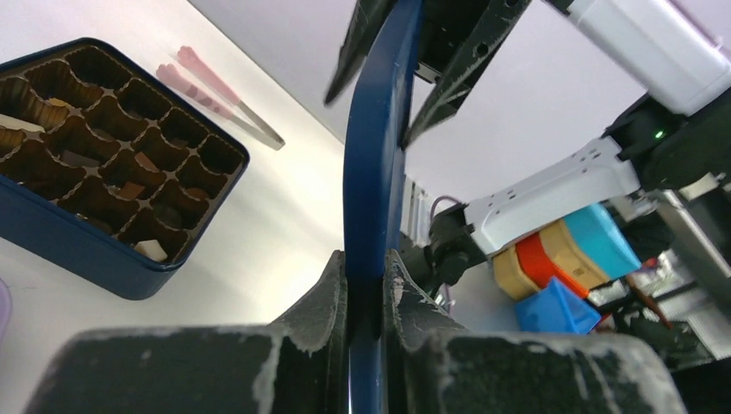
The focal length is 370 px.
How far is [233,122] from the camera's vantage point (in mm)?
505

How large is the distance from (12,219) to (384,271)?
28.1cm

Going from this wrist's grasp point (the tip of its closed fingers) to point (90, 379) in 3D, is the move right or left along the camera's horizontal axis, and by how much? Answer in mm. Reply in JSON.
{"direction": "left", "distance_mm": 22}

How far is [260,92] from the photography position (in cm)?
60.3

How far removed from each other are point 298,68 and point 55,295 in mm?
581

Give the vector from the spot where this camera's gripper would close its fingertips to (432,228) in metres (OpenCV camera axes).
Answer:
(0.090, 0.011, 0.389)

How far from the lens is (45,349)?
0.804ft

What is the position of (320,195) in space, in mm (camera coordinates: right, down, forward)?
(-77, -19, 562)

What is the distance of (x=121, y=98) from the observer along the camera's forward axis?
36.1 cm

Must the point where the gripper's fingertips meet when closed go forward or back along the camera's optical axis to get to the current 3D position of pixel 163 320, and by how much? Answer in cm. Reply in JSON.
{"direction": "forward", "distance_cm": 15.7}

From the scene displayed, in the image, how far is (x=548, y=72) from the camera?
673 millimetres

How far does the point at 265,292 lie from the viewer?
39.5 centimetres

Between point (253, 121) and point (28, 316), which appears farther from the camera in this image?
point (253, 121)

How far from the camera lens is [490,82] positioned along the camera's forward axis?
698 mm

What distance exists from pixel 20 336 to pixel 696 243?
130.6 cm

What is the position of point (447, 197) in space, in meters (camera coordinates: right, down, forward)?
(0.175, -0.024, 0.856)

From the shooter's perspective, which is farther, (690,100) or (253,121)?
(253,121)

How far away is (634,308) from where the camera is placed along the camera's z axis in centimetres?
306.1

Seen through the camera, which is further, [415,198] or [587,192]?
[415,198]

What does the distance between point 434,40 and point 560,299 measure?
65.8 cm

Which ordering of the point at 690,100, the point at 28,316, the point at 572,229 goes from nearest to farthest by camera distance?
the point at 28,316
the point at 690,100
the point at 572,229

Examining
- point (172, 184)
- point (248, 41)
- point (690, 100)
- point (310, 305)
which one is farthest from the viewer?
point (248, 41)

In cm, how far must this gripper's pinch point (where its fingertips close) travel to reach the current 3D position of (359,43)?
15.4

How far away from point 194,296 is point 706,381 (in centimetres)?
319.1

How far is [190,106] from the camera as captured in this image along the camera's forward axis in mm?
383

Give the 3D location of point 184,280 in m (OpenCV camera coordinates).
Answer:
(-0.171, 0.066, 0.339)

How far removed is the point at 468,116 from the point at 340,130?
0.26m
